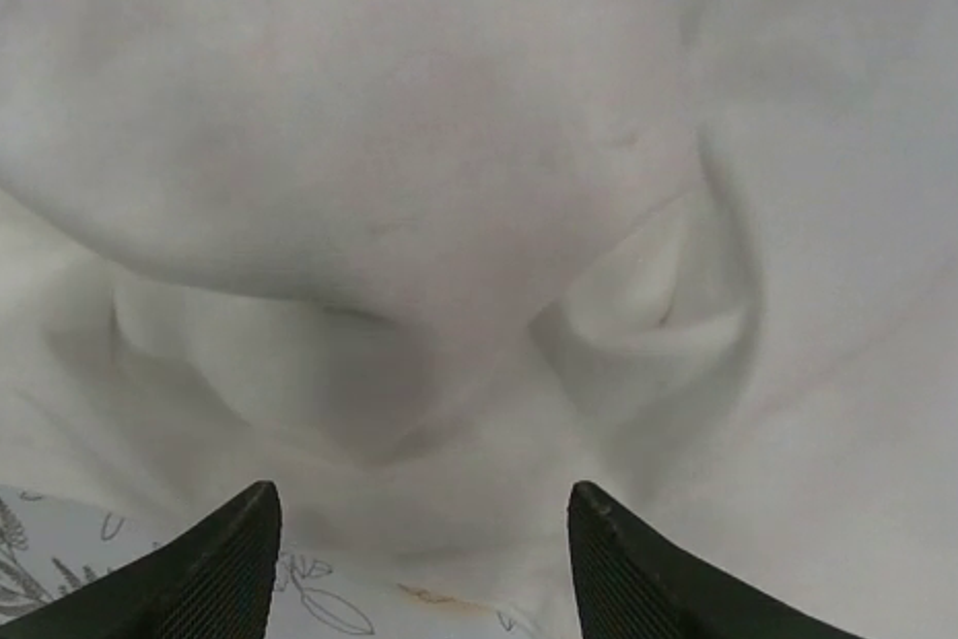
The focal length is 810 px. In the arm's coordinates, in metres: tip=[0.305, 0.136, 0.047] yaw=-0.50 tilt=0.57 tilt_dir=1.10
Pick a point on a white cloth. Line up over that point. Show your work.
White cloth: at (308, 190)
Going straight down, the gripper lands at: (426, 431)
Gap right in the image ≈ -0.017 m
Gap up in the image ≈ 0.056 m
Image right, in the arm's axes = (cos(yaw), sin(yaw)) = (cos(-0.50), sin(-0.50)) = (0.878, -0.479)
Image up, in the arm's axes = (-sin(yaw), cos(yaw)) = (0.479, 0.878)
Move = gap right × image right + gap up × image up = -0.017 × (0.878, -0.479) + 0.056 × (0.479, 0.878) = (0.012, 0.057) m
Goal = tip + move = (0.305, 0.136) + (0.012, 0.057) = (0.317, 0.193) m
Distance to move = √(0.012² + 0.057²) = 0.058 m
Lined up before the move (within 0.02 m)? 0.058 ≥ 0.02, so no
